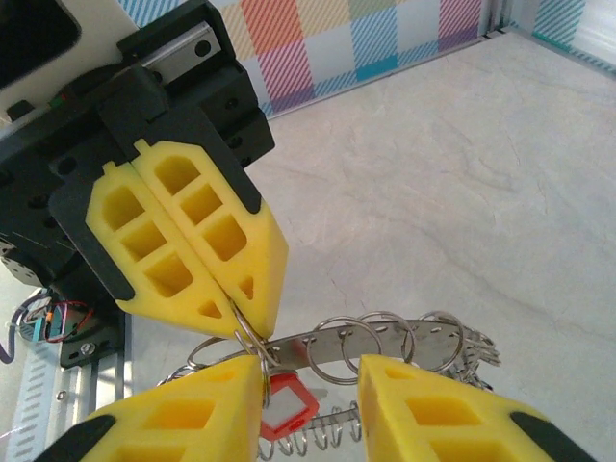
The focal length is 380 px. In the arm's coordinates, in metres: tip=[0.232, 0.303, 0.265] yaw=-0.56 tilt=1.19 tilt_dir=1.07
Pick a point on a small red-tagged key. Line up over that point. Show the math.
Small red-tagged key: at (294, 404)
Spot straight below the gripper: (325, 410)
Gap right in the image: about -0.008 m
Gap up in the image: about 0.000 m
Image right, in the arm's axes = (cos(yaw), sin(yaw)) = (cos(-0.56), sin(-0.56)) = (0.847, -0.531)
Image up, in the arm's axes = (-sin(yaw), cos(yaw)) = (0.531, 0.847)
Move = gap right * image right + gap up * image up = -0.008 * (0.847, -0.531) + 0.000 * (0.531, 0.847) = (-0.007, 0.004) m
New position = tip + move = (0.232, 0.303) + (-0.007, 0.004) = (0.225, 0.307) m
Distance to move = sqrt((-0.007)^2 + 0.004^2) = 0.008 m
Lined up before moving (within 0.02 m)? 0.008 < 0.02, so yes
